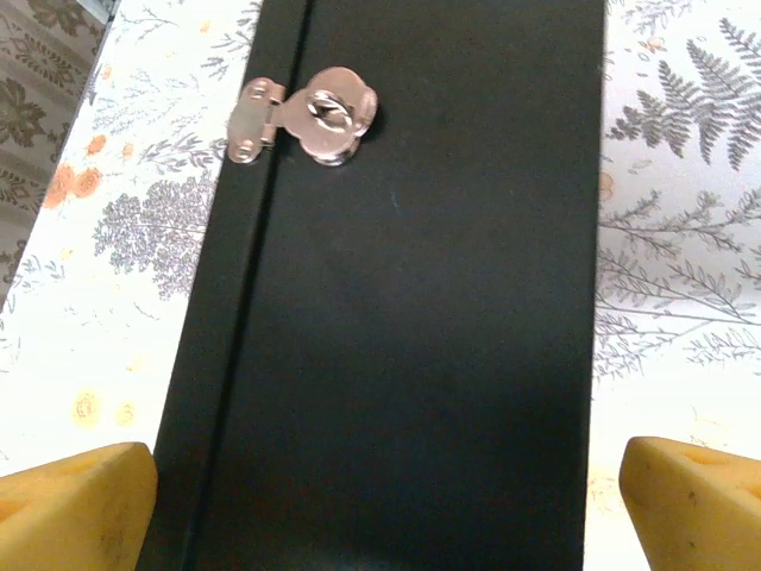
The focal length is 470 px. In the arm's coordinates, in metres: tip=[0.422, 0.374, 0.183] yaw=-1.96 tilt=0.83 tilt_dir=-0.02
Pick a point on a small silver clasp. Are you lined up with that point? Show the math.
Small silver clasp: pixel (307, 119)
Going straight down, the gripper lands at: (389, 462)
Error right in the picture ~ -0.012 m
Error up in the picture ~ 0.074 m
Picture right, in the arm's axes = (cos(yaw), sin(yaw)) = (cos(-1.96), sin(-1.96)) = (-0.379, -0.925)
Picture up, in the arm's axes = (-sin(yaw), cos(yaw)) = (0.925, -0.379)
Move = error right * picture right + error up * picture up = -0.012 * (-0.379, -0.925) + 0.074 * (0.925, -0.379) = (0.073, -0.017) m
Target = tip + move = (0.422, 0.374) + (0.073, -0.017) = (0.495, 0.357) m
Distance to move = sqrt(0.073**2 + (-0.017)**2) = 0.075 m
Lined up (within 0.02 m)? 0.075 >= 0.02, so no
